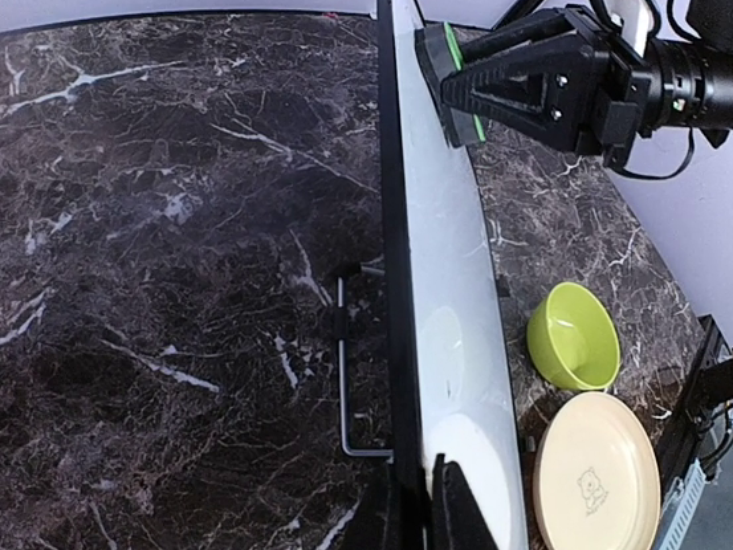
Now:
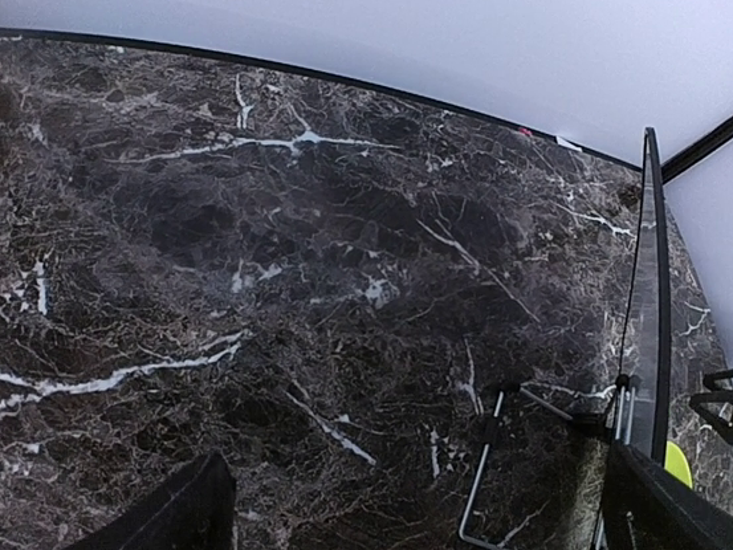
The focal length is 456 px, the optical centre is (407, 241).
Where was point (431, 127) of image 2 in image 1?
[216, 34]
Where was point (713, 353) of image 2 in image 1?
[603, 188]
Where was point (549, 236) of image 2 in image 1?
[372, 105]
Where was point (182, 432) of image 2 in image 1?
[12, 416]
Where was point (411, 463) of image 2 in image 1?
[261, 378]
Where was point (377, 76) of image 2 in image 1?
[150, 4]
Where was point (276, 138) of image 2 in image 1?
[50, 92]
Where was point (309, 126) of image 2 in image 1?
[82, 70]
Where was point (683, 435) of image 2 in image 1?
[591, 276]
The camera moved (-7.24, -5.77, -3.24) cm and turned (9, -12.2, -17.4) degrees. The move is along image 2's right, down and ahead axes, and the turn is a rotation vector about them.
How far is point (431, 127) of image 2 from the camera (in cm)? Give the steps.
In image 1: (216, 34)
Lens distortion: too large to triangulate
Depth ≈ 52.4 cm
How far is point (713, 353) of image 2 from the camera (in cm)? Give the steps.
In image 1: (603, 188)
Lens distortion: too large to triangulate
Depth ≈ 67.2 cm
